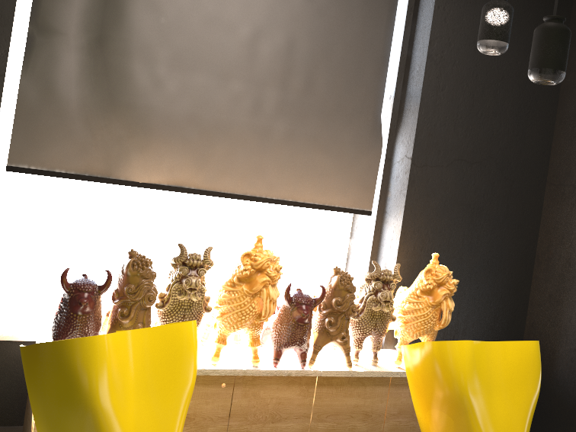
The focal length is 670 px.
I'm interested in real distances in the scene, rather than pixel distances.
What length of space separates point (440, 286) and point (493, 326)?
3.38 ft

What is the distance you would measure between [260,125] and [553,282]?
219 cm

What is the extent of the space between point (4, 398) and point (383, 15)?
10.1ft

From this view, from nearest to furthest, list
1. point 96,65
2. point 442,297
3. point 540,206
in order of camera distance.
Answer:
1. point 96,65
2. point 442,297
3. point 540,206

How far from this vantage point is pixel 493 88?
4304 millimetres

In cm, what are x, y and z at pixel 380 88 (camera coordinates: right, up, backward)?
(58, 80, -422)

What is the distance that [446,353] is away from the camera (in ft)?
9.98

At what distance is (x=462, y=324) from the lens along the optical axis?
443cm

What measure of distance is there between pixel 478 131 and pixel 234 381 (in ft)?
7.23

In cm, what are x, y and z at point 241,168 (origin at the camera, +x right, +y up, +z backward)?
(-27, 28, -388)

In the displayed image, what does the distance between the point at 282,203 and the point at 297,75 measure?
0.76 meters

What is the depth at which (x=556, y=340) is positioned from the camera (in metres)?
4.42

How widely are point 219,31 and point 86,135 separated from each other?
0.94m

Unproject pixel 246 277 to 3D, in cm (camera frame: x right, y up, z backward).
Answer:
(-20, -29, -325)

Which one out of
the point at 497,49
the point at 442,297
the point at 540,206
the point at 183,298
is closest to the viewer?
the point at 183,298

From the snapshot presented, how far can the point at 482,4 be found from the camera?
4.19m

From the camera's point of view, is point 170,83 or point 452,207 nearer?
point 170,83

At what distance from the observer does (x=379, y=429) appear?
377cm

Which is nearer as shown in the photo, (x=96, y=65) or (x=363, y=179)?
(x=96, y=65)

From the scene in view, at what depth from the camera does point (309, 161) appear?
4058 mm

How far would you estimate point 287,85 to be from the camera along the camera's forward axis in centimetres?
394

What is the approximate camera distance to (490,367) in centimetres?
318

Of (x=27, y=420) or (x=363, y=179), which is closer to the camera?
(x=27, y=420)
